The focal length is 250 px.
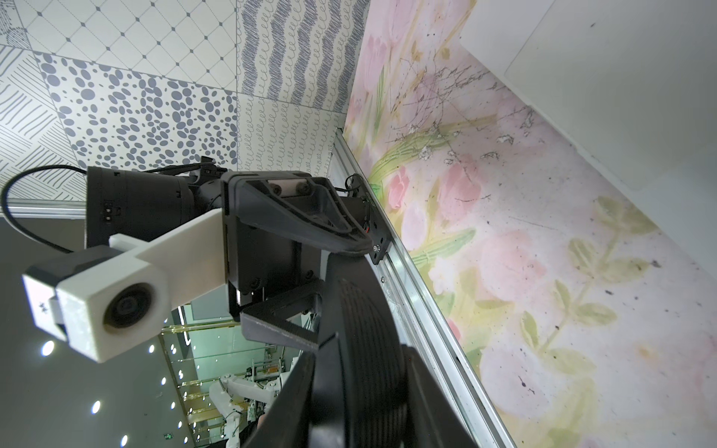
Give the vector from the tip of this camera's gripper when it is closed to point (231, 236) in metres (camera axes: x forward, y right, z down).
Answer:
(0.062, -0.078, -0.040)

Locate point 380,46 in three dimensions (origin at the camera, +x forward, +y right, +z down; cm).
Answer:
(46.8, 4.8, -29.9)

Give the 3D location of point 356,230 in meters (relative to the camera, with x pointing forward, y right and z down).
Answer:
(0.147, 0.001, 0.006)

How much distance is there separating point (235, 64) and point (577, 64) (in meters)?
0.60

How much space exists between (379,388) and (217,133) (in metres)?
0.70

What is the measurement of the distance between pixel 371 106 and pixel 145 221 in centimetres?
42.7

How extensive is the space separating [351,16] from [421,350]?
635mm

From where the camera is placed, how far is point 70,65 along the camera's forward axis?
474 millimetres

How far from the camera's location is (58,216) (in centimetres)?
63.0

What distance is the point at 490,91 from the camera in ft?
0.81

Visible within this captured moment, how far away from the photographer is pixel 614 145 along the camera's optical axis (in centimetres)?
15.4

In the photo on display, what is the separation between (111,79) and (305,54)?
395 mm

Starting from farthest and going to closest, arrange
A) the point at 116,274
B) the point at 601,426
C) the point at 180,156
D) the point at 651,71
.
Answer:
the point at 180,156, the point at 601,426, the point at 651,71, the point at 116,274

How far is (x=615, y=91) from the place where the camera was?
15.5 cm

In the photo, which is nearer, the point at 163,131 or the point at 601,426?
the point at 601,426

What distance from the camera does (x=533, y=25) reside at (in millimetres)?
202

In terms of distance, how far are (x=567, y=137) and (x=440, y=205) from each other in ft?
0.48

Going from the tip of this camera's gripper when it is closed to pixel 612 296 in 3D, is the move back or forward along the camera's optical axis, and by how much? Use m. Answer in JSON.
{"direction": "forward", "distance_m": 0.066}

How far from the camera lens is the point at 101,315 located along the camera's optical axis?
10.2 cm

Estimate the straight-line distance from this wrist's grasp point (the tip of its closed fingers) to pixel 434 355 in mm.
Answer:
267

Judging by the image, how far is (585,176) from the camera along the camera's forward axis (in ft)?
0.57

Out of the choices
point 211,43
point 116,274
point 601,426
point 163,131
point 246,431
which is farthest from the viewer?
point 246,431

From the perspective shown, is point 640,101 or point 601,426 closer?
point 640,101

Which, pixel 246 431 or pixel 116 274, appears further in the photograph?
pixel 246 431

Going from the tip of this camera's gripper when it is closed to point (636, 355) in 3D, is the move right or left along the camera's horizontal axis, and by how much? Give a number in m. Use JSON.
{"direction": "right", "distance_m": 0.169}

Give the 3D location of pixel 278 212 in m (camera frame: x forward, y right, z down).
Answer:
(0.137, -0.042, -0.003)

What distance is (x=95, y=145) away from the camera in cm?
56.7
